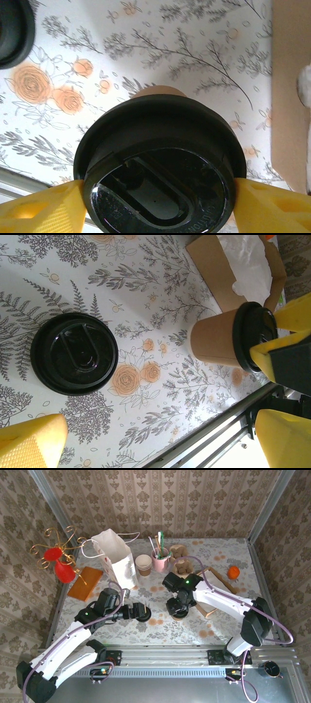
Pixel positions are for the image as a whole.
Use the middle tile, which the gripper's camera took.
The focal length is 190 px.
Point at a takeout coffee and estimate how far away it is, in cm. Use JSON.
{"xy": [218, 341], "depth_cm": 24.1}
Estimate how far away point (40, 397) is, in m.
0.184
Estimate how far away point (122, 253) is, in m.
0.251
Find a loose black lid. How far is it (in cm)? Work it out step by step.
Position in the image: (74, 354)
Edge pixels: (55, 391), (93, 317)
Size in pixels = sqrt((93 - 55)**2 + (391 - 317)**2) = 83 px
Real size ~ 8.7 cm
Distance from the camera = focal length * real size / size in pixels = 190 * 8.7 / 83 = 19.9 cm
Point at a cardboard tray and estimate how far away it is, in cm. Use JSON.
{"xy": [214, 269], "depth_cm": 32.4}
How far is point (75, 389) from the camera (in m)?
0.194
